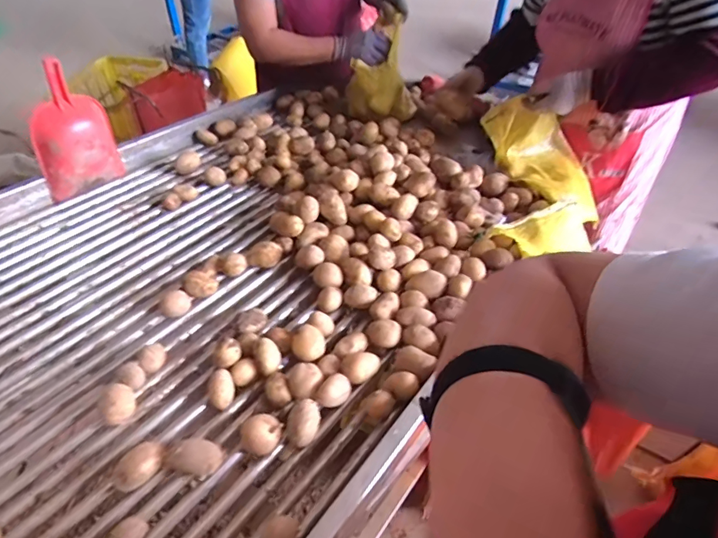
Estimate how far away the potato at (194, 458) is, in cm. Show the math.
Opposite edges: (165, 457), (224, 457)
Physical size: about 8.2 cm
Apparent size = 224 - 165 = 59 px
Focal length: about 450 px
Distance = focal length * physical size / apparent size = 450 * 8.2 / 59 = 62.5 cm
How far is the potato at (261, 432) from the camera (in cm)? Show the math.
Opposite edges: (261, 413), (261, 457)
Physical size: about 6.4 cm
Apparent size = 457 - 413 = 44 px
Distance = focal length * physical size / apparent size = 450 * 6.4 / 44 = 65.5 cm
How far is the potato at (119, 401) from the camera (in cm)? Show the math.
Opposite edges: (116, 382), (116, 426)
Physical size: about 6.5 cm
Apparent size = 426 - 382 = 44 px
Distance = focal length * physical size / apparent size = 450 * 6.5 / 44 = 66.5 cm
